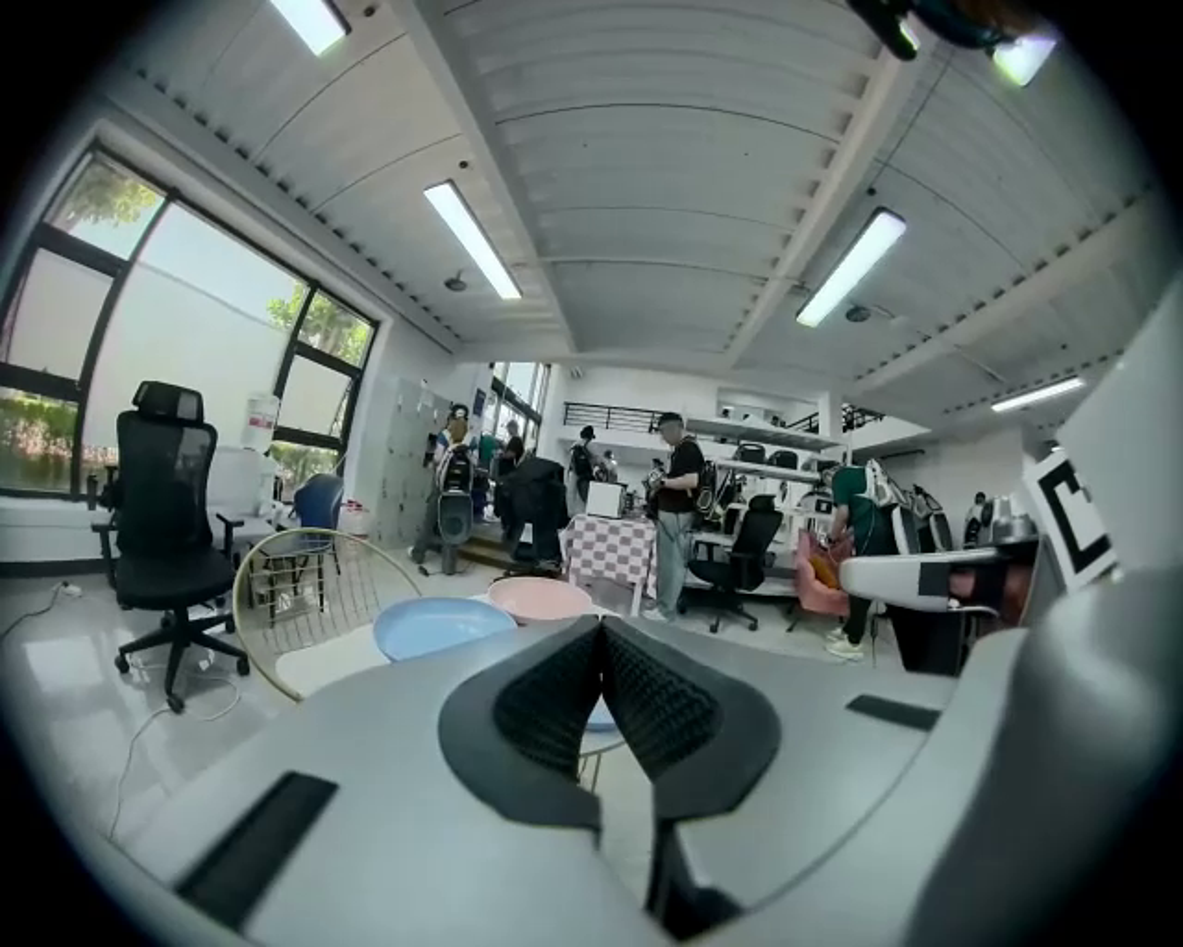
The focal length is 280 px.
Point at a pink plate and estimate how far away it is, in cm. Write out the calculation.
Location: (531, 600)
Opposite edges: (490, 600), (590, 600)
Size in pixels = 590 − 490 = 100 px
Actual size ≈ 24.0 cm
Depth = focal length × actual size ÷ size in pixels = 280 × 24.0 ÷ 100 = 67.2 cm
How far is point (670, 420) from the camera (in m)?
2.24
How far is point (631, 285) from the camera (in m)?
2.19
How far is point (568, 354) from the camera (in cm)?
327.5
